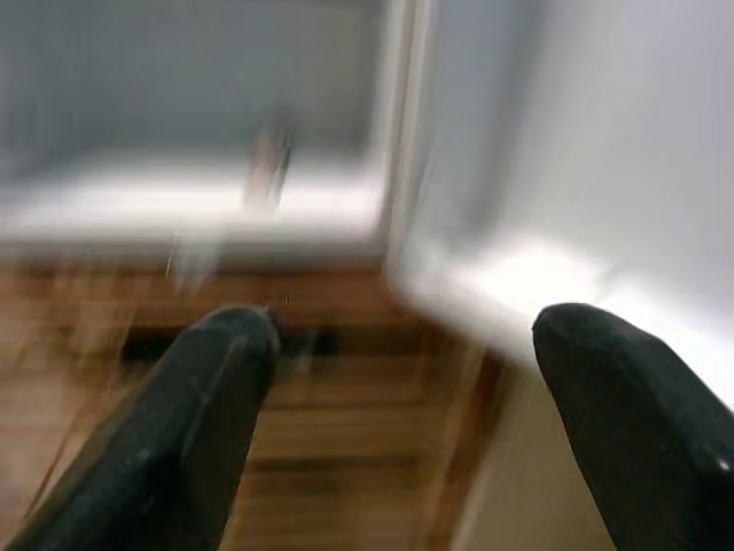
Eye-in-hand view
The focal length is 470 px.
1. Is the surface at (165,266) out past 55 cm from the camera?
no
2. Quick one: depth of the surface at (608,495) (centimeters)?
7.7 cm
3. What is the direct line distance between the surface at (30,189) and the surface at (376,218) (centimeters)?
34.0 cm
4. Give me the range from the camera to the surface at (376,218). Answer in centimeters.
42.3 cm
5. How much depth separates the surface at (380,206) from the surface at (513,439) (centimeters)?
6.9 cm
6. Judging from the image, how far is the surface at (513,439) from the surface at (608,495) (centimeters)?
45.3 cm
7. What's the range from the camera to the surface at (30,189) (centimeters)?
45.0 cm
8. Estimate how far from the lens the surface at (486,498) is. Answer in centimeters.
56.3 cm
